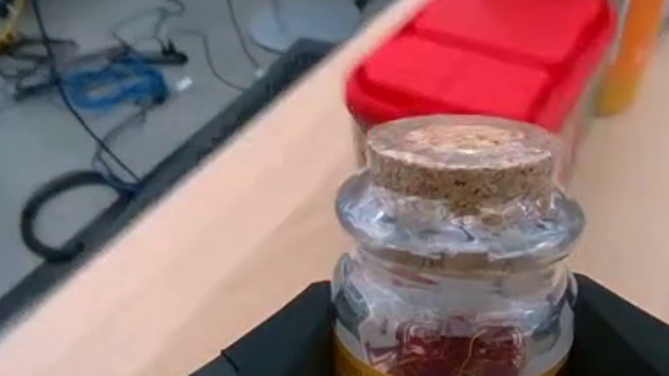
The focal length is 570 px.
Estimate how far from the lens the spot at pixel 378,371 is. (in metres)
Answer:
0.081
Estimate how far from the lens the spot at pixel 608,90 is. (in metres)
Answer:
0.220
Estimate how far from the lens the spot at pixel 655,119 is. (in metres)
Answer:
0.223
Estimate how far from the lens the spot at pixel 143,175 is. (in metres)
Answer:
1.664
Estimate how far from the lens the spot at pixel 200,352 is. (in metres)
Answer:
0.177
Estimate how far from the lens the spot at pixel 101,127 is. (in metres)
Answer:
1.848
